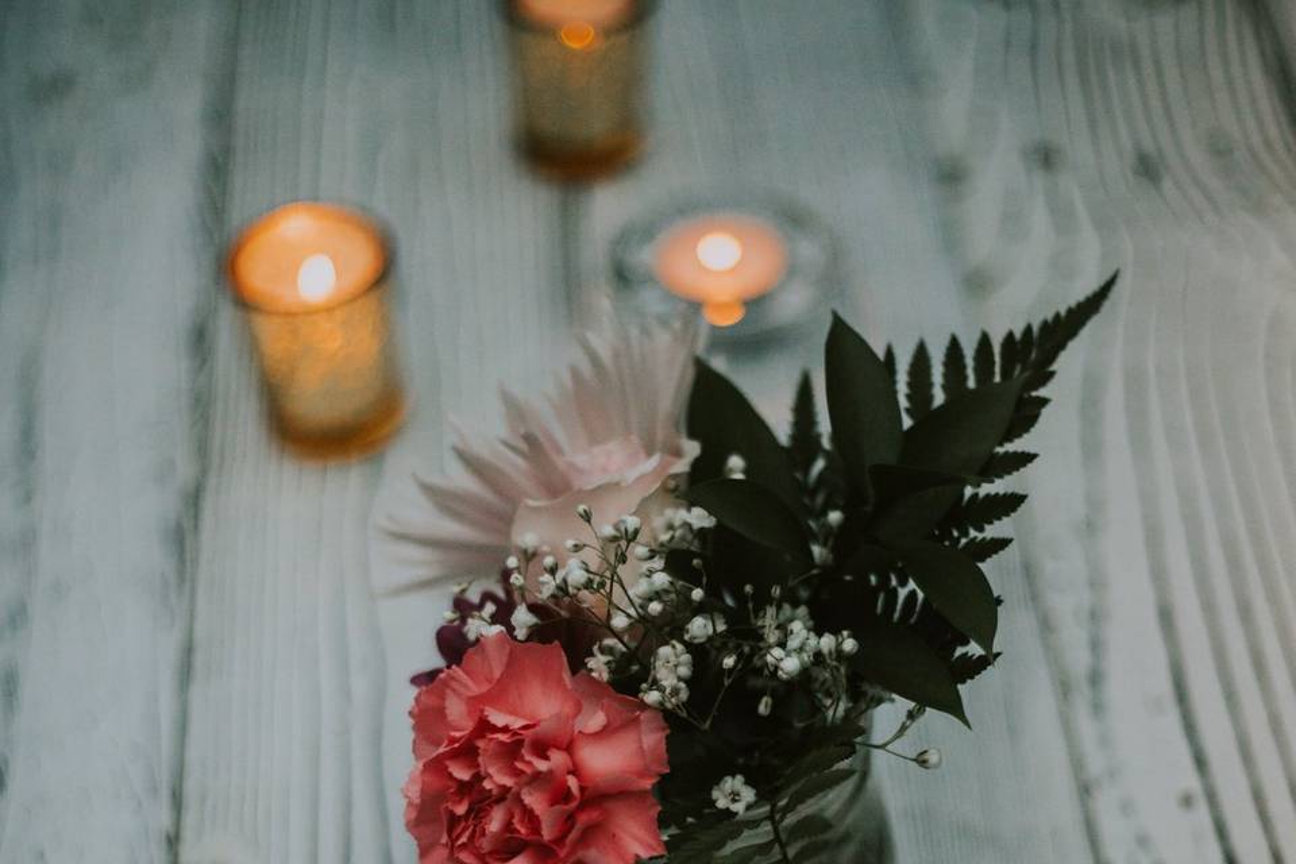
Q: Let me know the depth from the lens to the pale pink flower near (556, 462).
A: 22.1 in
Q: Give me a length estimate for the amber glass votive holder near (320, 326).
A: 3.3 in
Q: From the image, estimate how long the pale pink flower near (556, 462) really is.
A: 3.7 in
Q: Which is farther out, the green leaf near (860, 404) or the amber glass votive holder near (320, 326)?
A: The amber glass votive holder
